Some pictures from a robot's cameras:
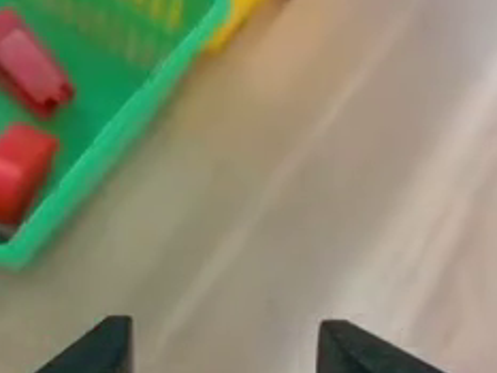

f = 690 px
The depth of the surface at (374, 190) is two hundred sixty-six millimetres.
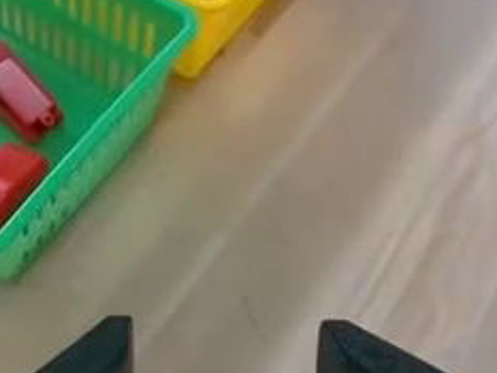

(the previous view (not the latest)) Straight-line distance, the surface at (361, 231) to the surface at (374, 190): eighteen millimetres.
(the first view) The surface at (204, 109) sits two hundred seventy millimetres from the camera.
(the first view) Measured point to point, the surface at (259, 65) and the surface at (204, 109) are thirty-two millimetres apart.
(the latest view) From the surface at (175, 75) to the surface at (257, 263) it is ninety-four millimetres.
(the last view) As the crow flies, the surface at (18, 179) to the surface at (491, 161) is one hundred ninety millimetres.
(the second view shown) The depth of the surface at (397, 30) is three hundred thirty millimetres.
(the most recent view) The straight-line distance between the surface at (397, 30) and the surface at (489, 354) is one hundred fifty-three millimetres.
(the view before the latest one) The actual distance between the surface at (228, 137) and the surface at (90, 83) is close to fifty-seven millimetres.
